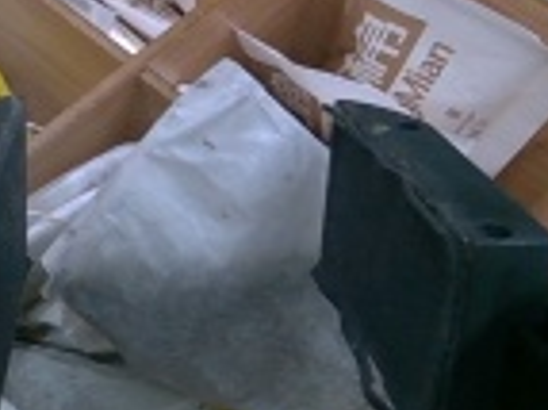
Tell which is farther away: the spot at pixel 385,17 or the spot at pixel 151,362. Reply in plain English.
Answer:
The spot at pixel 385,17, I'd say.
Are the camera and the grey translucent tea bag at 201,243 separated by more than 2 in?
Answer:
yes
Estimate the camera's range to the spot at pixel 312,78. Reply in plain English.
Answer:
6.2 in from the camera.
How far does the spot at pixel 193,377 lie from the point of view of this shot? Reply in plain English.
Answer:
Roughly 4.7 in.
